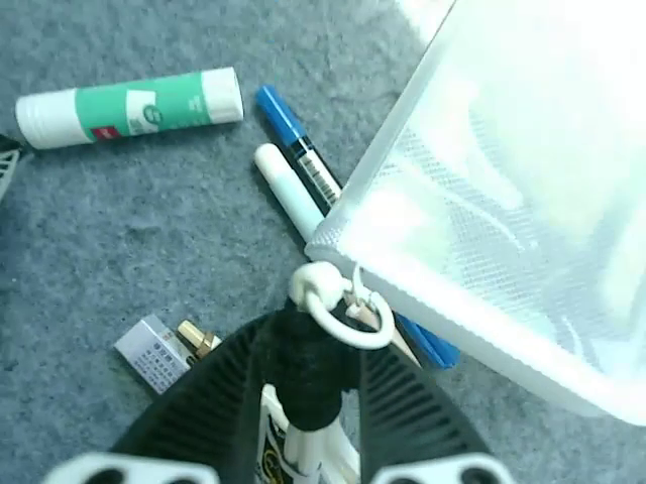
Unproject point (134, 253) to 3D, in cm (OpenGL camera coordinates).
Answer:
(-8.3, -0.5, -18.9)

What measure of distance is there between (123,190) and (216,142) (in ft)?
0.139

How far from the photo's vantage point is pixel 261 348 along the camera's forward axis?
110 mm

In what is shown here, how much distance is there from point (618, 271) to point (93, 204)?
0.232 meters

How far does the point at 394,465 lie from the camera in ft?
0.254

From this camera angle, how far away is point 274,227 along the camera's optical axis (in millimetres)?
194

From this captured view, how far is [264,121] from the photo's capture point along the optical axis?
19.2cm

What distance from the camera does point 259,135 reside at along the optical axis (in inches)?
7.55

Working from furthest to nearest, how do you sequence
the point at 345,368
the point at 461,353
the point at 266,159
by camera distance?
1. the point at 461,353
2. the point at 266,159
3. the point at 345,368

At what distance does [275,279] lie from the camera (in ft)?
0.639

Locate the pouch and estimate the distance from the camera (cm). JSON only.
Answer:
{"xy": [505, 180], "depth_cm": 20.3}

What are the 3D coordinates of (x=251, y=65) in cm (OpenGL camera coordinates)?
(-3.5, 7.4, -19.0)

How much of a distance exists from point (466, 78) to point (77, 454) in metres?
0.230

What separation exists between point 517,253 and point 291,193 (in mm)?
104

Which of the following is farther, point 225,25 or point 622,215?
point 622,215

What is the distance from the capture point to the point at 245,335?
0.371 feet

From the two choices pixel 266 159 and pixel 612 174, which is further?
pixel 612 174

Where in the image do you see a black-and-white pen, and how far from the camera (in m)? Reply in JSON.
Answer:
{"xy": [300, 369], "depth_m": 0.110}

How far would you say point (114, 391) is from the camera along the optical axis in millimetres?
190

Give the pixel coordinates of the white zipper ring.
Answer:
[341,307]
